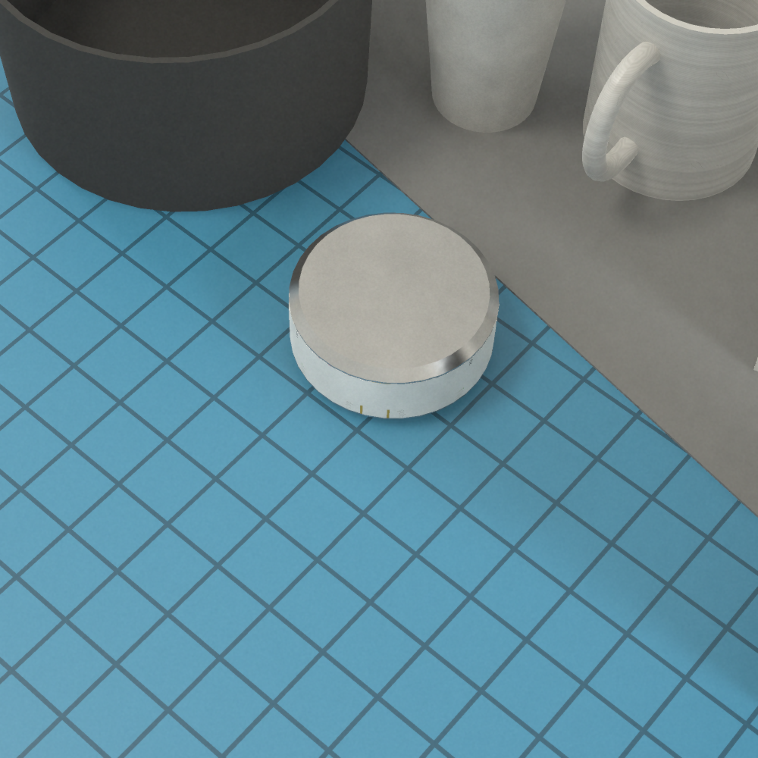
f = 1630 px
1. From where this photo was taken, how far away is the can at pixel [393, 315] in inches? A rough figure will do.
Roughly 26 in.
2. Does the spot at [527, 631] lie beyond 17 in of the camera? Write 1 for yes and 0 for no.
1
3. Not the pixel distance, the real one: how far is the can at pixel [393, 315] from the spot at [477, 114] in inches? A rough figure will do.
Roughly 5 in.
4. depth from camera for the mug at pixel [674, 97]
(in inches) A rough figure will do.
Roughly 27 in.
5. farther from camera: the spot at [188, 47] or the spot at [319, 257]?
The spot at [188, 47].
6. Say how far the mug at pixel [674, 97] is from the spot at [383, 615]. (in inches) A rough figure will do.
Roughly 10 in.
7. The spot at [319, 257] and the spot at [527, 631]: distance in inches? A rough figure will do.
Roughly 7 in.
